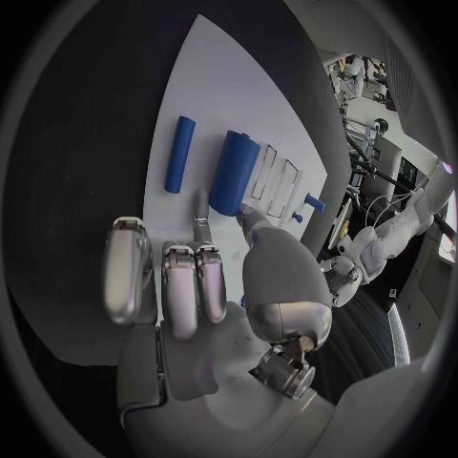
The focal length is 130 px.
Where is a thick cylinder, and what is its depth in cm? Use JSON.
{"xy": [232, 171], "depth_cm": 10.7}
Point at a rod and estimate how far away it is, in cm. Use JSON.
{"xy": [179, 154], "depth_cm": 9.0}
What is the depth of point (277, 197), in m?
0.167
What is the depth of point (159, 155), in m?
0.094
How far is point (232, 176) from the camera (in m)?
0.109
